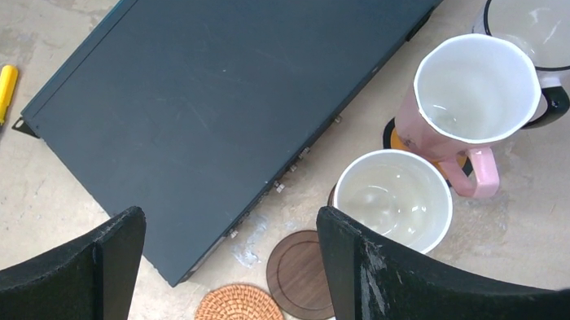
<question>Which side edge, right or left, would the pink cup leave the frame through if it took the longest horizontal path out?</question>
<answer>left</answer>
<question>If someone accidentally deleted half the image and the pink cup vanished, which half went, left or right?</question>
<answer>right</answer>
